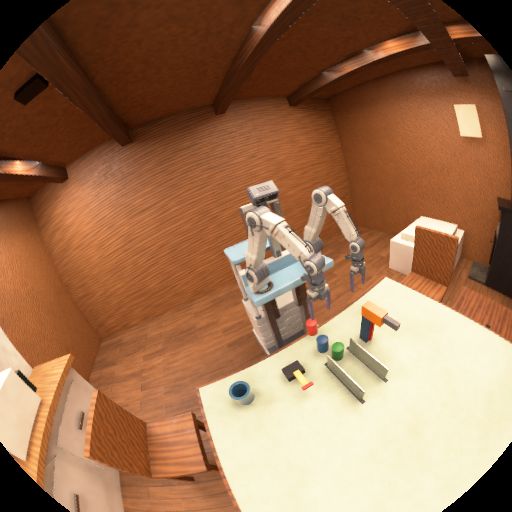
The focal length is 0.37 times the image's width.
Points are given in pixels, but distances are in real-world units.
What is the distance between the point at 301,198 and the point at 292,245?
9.629ft

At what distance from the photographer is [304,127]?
115.29 inches

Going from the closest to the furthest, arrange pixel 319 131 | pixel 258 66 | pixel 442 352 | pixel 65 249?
pixel 442 352
pixel 258 66
pixel 65 249
pixel 319 131

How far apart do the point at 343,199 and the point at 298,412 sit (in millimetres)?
4051

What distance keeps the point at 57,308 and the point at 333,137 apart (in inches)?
233.38

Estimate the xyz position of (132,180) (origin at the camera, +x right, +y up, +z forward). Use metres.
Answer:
(-1.799, 1.100, 2.220)

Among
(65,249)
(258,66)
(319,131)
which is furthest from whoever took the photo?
(319,131)

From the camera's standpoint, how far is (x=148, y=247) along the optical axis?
2600 millimetres

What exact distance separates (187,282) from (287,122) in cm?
330.0

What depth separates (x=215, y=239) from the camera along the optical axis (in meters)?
2.978

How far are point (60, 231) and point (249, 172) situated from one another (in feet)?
10.919

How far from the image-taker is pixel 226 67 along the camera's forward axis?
4.410ft

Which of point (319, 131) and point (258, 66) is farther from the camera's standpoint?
point (319, 131)

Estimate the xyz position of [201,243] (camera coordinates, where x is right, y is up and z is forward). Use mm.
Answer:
(-857, 197, 2910)

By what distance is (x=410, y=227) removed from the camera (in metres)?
2.077

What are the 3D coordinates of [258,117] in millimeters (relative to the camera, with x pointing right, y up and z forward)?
(42, 2310, 2597)

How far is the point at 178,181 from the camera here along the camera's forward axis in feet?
8.195

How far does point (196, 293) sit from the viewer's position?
311.6cm

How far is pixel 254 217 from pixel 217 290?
2694 millimetres

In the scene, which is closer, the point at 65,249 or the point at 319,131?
the point at 65,249

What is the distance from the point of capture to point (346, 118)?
2.798 m

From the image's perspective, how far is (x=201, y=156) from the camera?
2.505 m

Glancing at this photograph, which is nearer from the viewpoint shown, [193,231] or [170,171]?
[170,171]
